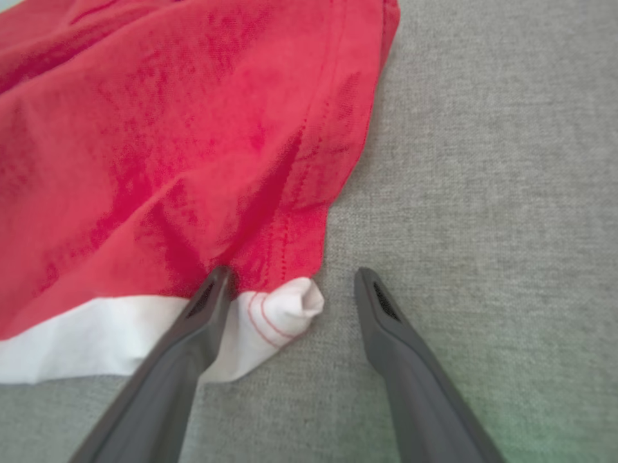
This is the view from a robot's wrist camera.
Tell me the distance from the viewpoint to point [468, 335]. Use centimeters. Depth: 8.9 centimeters.
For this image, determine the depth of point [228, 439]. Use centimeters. Around 9.4 centimeters.
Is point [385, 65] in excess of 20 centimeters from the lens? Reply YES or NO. NO
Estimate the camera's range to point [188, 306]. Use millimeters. Close to 84 millimeters.
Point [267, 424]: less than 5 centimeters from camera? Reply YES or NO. NO
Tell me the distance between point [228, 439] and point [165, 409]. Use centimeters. About 4.5 centimeters apart.
